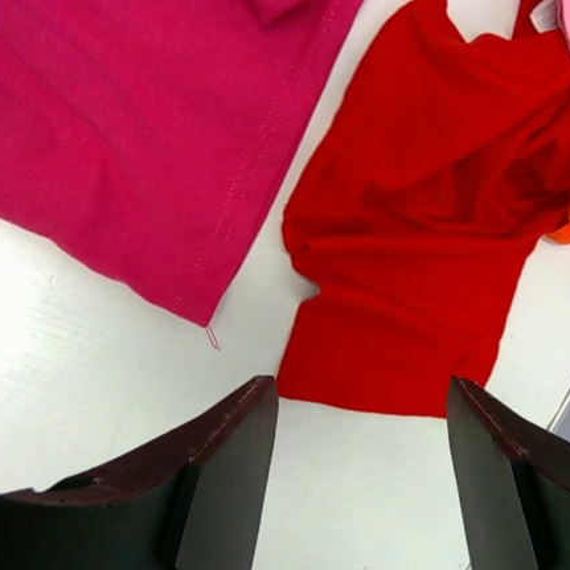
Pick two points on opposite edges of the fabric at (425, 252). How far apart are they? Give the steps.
Real size ≈ 25.5 cm
Opposite edges: (345, 406), (538, 35)
Size in pixels = √((538 - 345)² + (406 - 35)²) = 418 px
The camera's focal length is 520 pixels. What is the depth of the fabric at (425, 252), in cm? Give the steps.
Depth = focal length × real size / size in pixels = 520 × 25.5 / 418 = 31.7 cm
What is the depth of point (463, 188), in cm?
32.5
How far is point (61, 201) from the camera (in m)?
0.247
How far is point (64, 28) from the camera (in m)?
0.230
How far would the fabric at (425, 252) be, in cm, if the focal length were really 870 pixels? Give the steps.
Depth = focal length × real size / size in pixels = 870 × 25.5 / 418 = 53.1 cm
